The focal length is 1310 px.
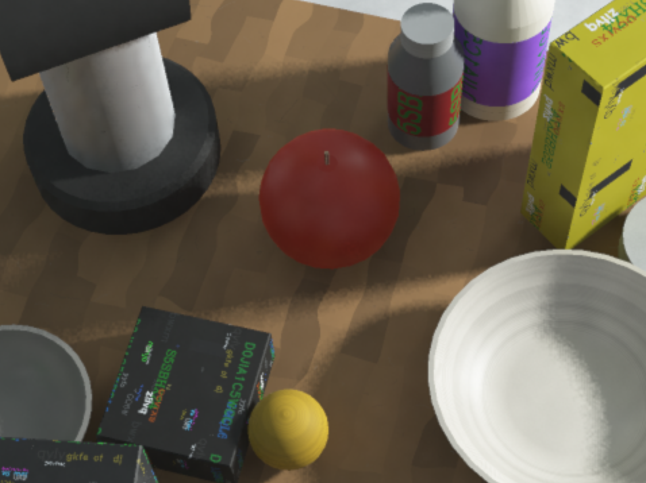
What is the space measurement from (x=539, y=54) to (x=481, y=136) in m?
0.065

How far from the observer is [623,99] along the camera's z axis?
25.89 inches

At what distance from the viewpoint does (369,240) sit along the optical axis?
73.0 centimetres

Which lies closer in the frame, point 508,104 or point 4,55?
point 4,55

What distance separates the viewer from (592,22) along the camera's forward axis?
65.3 centimetres

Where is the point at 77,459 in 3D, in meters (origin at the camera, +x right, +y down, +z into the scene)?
(-0.095, 0.084, 0.506)

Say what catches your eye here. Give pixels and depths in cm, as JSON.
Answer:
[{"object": "box", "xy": [620, 101], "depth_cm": 65.8}, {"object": "ball", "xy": [288, 429], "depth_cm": 67.9}, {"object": "bowl", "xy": [573, 382], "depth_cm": 72.7}]

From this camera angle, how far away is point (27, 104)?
84.3 cm

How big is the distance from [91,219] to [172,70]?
4.24 inches

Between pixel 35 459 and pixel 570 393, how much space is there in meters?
0.328

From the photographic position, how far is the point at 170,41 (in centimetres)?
86.4

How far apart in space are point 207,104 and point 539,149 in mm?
205

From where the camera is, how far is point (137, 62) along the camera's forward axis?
0.702 m

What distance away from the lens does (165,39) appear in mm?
865

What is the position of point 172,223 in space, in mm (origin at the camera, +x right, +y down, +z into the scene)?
(-91, -11, 793)

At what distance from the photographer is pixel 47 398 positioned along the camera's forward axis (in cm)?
73.3
